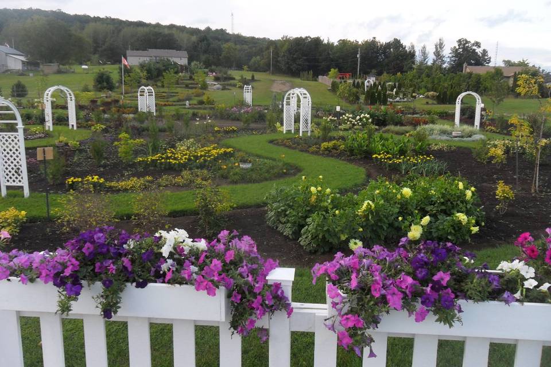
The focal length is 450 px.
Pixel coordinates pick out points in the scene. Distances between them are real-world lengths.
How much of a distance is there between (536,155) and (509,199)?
9.05 ft

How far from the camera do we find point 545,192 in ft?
23.6

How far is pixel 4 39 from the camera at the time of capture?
58.2 metres

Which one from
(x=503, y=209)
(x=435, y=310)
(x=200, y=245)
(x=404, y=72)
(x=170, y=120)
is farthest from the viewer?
(x=404, y=72)

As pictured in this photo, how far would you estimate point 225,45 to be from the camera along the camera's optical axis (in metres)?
59.5

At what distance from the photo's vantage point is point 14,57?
172 ft

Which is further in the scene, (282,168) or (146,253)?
(282,168)

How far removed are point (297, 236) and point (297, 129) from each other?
36.1ft

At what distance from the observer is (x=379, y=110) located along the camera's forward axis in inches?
766

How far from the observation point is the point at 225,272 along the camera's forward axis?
1.72 metres

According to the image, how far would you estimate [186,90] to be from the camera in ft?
122

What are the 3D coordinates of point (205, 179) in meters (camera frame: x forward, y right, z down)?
(8.29, -1.30, -0.08)

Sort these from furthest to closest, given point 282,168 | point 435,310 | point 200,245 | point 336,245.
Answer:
point 282,168, point 336,245, point 200,245, point 435,310

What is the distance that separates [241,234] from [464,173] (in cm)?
524

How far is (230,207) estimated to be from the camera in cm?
621

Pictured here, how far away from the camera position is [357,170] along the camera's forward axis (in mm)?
8984

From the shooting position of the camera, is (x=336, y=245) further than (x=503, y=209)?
No

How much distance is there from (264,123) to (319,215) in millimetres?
14739

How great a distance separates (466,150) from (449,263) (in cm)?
1043

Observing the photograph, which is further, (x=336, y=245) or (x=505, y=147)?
(x=505, y=147)

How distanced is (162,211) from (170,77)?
2711 cm

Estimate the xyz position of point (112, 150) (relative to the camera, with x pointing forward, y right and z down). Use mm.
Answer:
(11297, -4095, -831)

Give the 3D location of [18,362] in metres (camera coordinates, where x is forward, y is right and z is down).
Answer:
(1.84, -1.05, 0.73)
